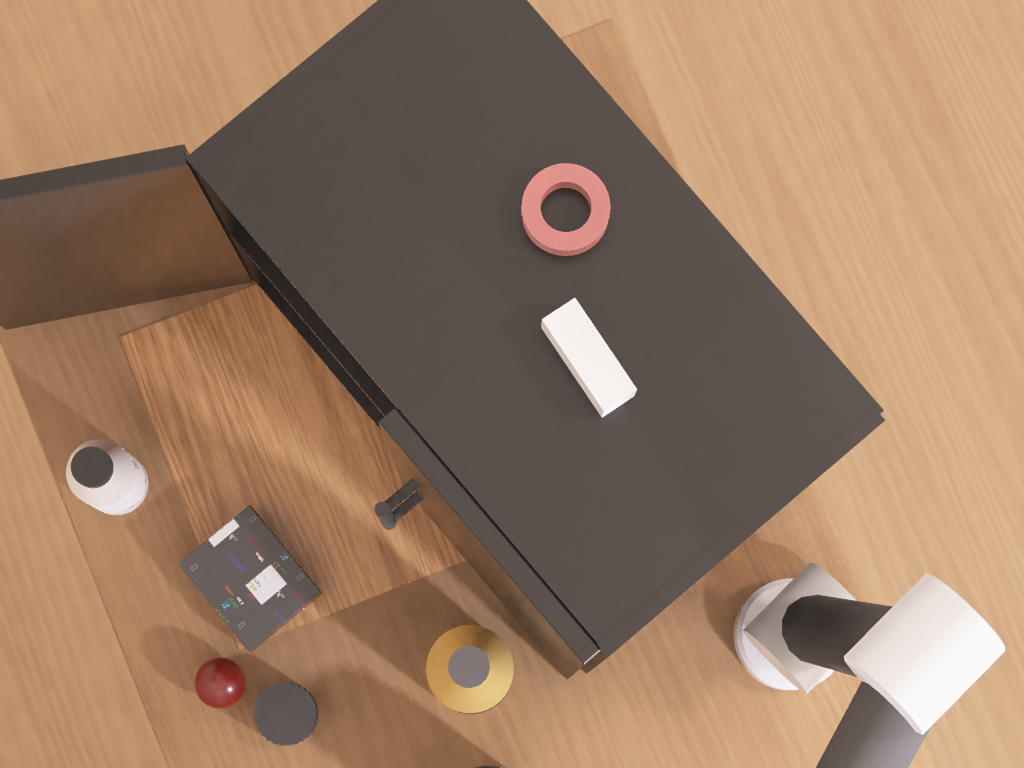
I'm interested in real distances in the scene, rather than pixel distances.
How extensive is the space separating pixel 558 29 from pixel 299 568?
1.009 m

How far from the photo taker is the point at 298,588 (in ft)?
6.850

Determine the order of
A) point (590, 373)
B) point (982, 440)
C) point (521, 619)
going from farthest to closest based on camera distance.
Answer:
point (982, 440)
point (521, 619)
point (590, 373)

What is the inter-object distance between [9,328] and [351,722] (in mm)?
412

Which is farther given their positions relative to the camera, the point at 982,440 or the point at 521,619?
the point at 982,440

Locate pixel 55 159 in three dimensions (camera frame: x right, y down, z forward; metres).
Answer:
(-0.490, -0.241, 2.903)

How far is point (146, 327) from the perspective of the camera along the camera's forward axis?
2.146m

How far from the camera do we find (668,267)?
1703 millimetres

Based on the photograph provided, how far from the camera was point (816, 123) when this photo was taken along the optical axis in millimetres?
2911

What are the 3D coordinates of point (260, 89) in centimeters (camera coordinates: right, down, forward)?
(-27.1, -31.7, 291.4)

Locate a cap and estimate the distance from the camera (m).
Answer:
[286, 714], 2.081 m

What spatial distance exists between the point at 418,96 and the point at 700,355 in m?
0.243

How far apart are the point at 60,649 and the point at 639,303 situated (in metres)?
1.305

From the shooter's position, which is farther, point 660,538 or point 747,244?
point 747,244

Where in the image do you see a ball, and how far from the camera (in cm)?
(220, 683), 207.1 cm

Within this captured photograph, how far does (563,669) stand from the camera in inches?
79.29

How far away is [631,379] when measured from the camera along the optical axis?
169.4 centimetres

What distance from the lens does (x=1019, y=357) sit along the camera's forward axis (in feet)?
9.445

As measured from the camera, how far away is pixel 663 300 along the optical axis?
1.700m
